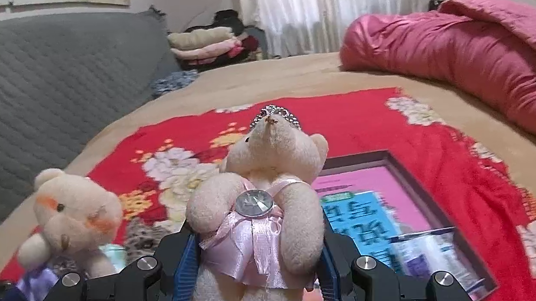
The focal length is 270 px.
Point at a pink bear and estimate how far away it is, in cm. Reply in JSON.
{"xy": [264, 214], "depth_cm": 10.1}
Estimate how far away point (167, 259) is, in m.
0.081
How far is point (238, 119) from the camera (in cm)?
74.9
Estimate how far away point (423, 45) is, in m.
0.817
